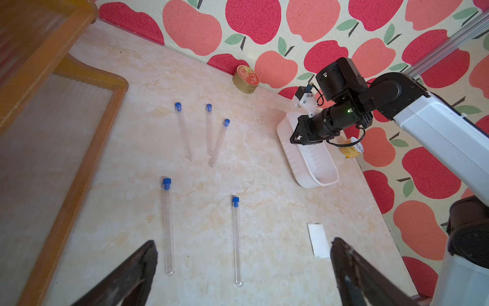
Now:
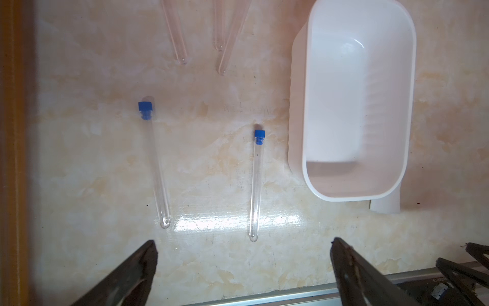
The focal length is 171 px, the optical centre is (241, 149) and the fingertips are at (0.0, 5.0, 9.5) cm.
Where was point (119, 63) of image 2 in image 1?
[153, 158]
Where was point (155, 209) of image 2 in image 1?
[163, 259]
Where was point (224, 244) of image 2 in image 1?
[216, 294]
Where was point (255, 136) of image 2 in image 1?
[233, 201]
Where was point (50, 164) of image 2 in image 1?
[87, 221]
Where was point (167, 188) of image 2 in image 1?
[174, 240]
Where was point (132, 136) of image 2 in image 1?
[153, 201]
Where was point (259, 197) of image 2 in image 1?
[240, 247]
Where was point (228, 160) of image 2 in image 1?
[217, 219]
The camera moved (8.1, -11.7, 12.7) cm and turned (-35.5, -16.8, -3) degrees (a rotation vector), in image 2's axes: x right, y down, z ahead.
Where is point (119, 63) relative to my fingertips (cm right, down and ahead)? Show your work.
Same point in image 1: (153, 158)
Lens distortion: small
Without the rotation = (153, 158) rotated by (35.5, 16.8, 3) degrees = (204, 41)
Disparity in x = 204 − 119 = 85 px
Pixels from centre = 204 − 241 = -37 px
Depth = (focal length × move right − pixels from centre × move ahead) ÷ disparity = (171 × 8.1 − (-37) × 12.7) ÷ 85 = (1385.1 − (-469.9)) ÷ 85 = 1855 ÷ 85 = 21.8 cm
Right of the camera ≈ -15.5 cm
Down from the camera ≈ -10.4 cm
From the fingertips = (right, down, depth) − fingertips = (-15.5, -10.4, 21.8) − (0.0, 5.0, 9.5) = (-15.5, -15.4, 12.3) cm
Between the fingers? no
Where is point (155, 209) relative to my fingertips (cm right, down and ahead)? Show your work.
Same point in image 1: (163, 259)
Lens distortion: small
Without the rotation = (163, 259) rotated by (35.5, 16.8, 3) degrees = (224, 135)
Disparity in y = 135 − 209 = -74 px
Pixels from centre = 135 − 149 = -14 px
Depth = (focal length × move down − pixels from centre × move ahead) ÷ disparity = (171 × (-11.7) − (-14) × 12.7) ÷ (-74) = (-2000.7 − (-177.8)) ÷ (-74) = -1822.9 ÷ (-74) = 24.6 cm
Right of the camera ≈ -12.3 cm
Down from the camera ≈ 8.0 cm
From the fingertips = (right, down, depth) − fingertips = (-12.3, 8.0, 24.6) − (0.0, 5.0, 9.5) = (-12.3, 3.0, 15.1) cm
Between the fingers? no
